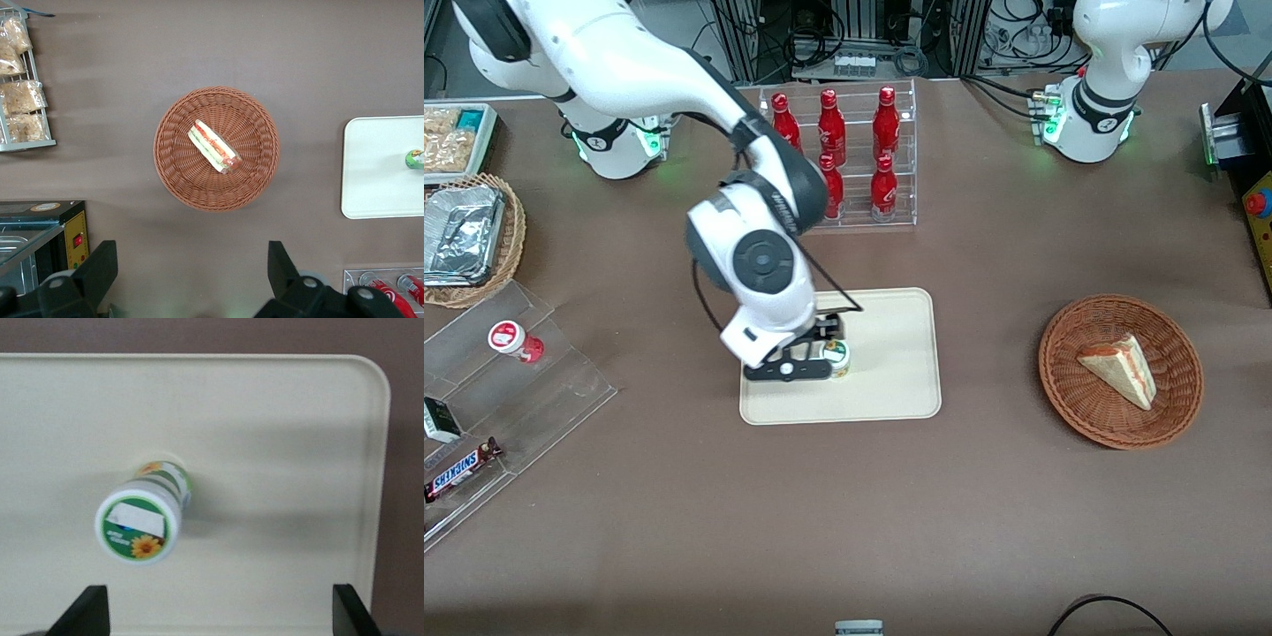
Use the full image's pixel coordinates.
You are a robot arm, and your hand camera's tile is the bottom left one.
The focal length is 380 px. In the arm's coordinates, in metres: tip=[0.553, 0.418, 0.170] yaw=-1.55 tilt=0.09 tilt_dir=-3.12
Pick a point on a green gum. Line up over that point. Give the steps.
Green gum: at (141, 524)
Where the gripper would land: (235, 473)
Gap right in the picture ≈ -0.059 m
Gap up in the picture ≈ -0.009 m
Picture right, in the arm's axes = (cos(yaw), sin(yaw)) = (cos(-1.55), sin(-1.55)) = (0.021, -1.000)
Picture up, in the arm's axes = (-sin(yaw), cos(yaw)) = (1.000, 0.021)
Move = gap right × picture right + gap up × picture up = -0.059 × (0.021, -1.000) + (-0.009) × (1.000, 0.021) = (-0.010, 0.059) m
Goal = tip + move = (0.553, 0.418) + (-0.010, 0.059) = (0.543, 0.477) m
Length of the move = √((-0.010)² + 0.059²) = 0.060 m
Lined up already (within 0.02 m)? 0.060 ≥ 0.02, so no
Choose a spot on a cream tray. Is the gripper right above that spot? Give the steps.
Cream tray: at (272, 407)
Where the gripper would land: (235, 473)
Gap right in the picture ≈ 0.031 m
Gap up in the picture ≈ 0.056 m
Picture right, in the arm's axes = (cos(yaw), sin(yaw)) = (cos(-1.55), sin(-1.55)) = (0.021, -1.000)
Picture up, in the arm's axes = (-sin(yaw), cos(yaw)) = (1.000, 0.021)
Move = gap right × picture right + gap up × picture up = 0.031 × (0.021, -1.000) + 0.056 × (1.000, 0.021) = (0.057, -0.030) m
Goal = tip + move = (0.553, 0.418) + (0.057, -0.030) = (0.610, 0.388) m
Length of the move = √(0.057² + (-0.030)²) = 0.064 m
Lined up (within 0.02 m)? 0.064 ≥ 0.02, so no
